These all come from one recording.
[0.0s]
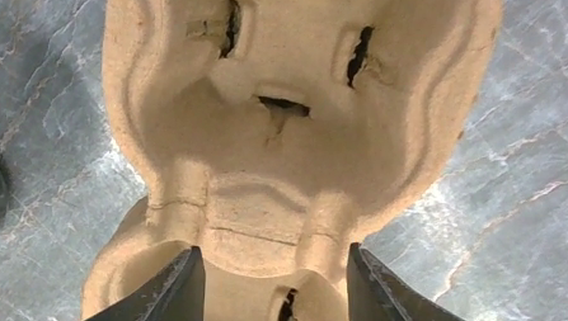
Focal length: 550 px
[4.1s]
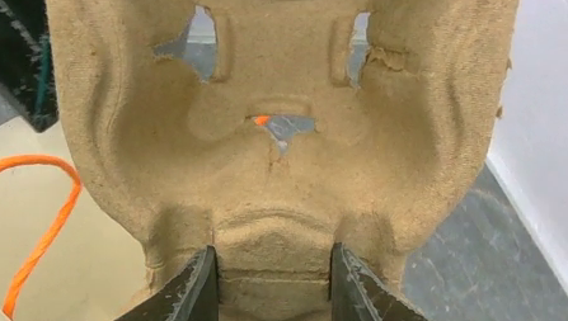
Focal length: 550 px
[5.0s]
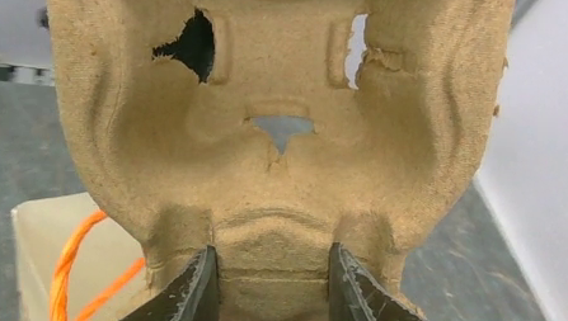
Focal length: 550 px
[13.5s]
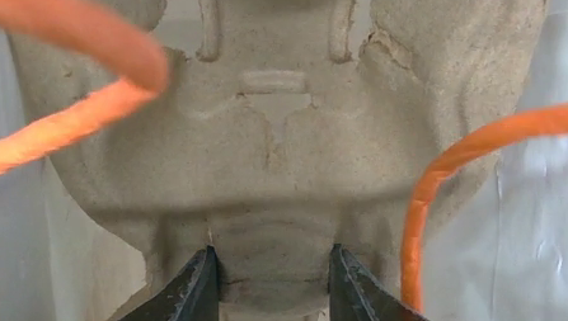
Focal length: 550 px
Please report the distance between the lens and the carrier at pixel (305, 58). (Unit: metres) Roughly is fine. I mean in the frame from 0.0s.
about 0.20 m
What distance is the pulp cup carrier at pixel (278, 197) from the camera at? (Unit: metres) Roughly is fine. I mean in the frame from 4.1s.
about 0.15 m
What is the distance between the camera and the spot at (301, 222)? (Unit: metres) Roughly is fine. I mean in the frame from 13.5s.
about 0.15 m
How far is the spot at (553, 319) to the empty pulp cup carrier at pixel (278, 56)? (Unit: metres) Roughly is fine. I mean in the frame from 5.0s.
about 0.73 m
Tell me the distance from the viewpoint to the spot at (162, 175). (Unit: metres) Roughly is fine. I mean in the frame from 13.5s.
about 0.14 m
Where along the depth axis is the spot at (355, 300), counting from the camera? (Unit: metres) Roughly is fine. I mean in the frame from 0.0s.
about 0.13 m
